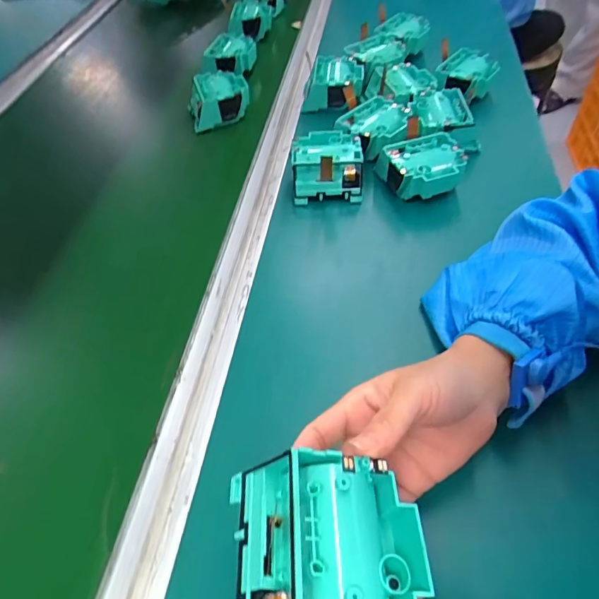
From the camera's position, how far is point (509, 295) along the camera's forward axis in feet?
0.998

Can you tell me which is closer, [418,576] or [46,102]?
[418,576]

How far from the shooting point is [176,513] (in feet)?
0.982

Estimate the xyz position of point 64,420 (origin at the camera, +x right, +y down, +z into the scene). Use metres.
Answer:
(-0.584, 0.301, 1.128)

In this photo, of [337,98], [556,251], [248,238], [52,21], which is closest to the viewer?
[556,251]

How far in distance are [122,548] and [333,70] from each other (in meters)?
0.592

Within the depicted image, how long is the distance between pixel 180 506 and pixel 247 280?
0.650ft

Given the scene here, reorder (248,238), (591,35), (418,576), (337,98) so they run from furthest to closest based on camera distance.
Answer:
(591,35) > (337,98) > (248,238) > (418,576)

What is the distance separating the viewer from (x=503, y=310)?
30.0cm

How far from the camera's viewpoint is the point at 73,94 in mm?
956

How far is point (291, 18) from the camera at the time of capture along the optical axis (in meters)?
0.861

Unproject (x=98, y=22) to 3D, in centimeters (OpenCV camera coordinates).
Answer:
(-38.5, -53.0, 86.9)

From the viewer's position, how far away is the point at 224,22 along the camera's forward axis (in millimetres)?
791

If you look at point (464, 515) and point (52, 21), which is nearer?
point (464, 515)

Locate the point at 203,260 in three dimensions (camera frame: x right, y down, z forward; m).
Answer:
(-0.262, -0.107, 1.241)

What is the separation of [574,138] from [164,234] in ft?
5.010

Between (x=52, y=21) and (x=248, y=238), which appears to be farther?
(x=52, y=21)

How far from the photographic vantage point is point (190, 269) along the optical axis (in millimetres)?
1257

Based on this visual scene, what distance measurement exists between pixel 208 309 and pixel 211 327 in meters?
0.024

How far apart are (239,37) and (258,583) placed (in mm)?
724

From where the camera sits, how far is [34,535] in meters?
1.033

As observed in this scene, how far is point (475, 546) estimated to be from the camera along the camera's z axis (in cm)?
31.7

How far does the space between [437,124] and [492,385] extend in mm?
336
